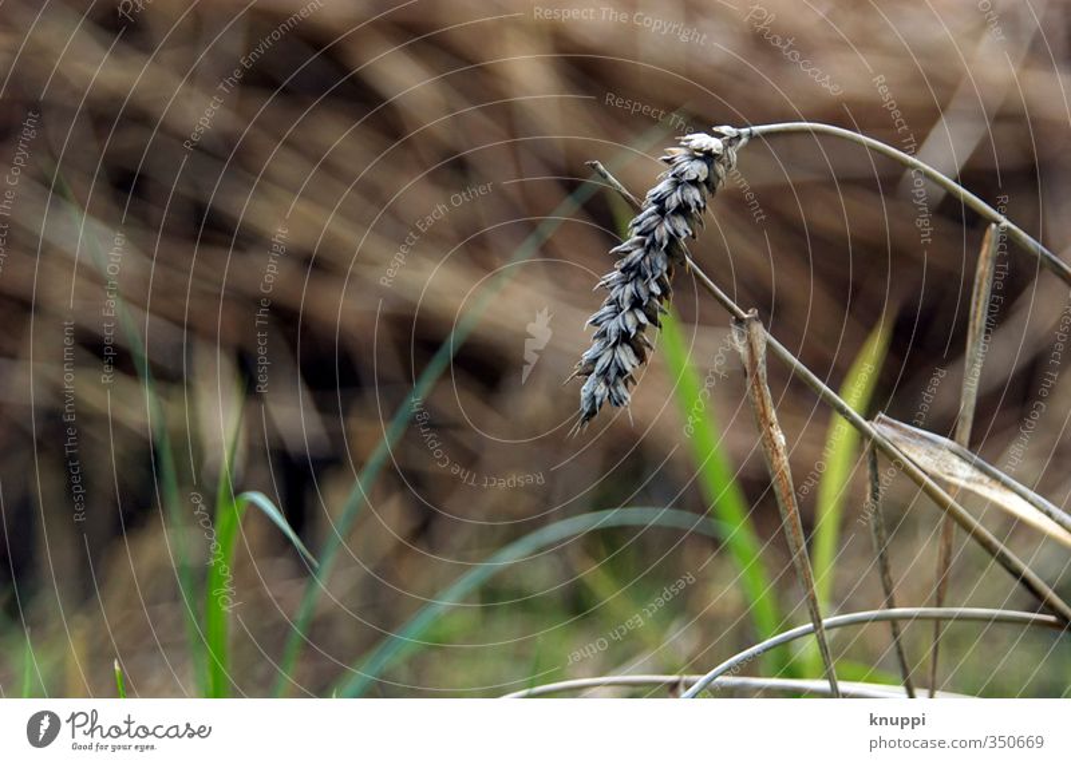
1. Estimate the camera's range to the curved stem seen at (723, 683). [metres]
around 0.363 meters
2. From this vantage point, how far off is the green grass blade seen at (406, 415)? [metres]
around 0.506 meters
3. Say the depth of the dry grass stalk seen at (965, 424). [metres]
around 0.359 meters
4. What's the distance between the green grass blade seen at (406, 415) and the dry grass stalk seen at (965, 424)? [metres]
around 0.201 meters
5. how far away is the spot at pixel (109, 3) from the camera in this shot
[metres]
around 0.491 meters
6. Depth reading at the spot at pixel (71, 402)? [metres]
around 0.491 meters
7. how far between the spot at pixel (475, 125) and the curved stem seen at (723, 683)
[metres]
around 0.214 meters
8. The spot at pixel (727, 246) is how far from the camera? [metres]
around 0.517 meters
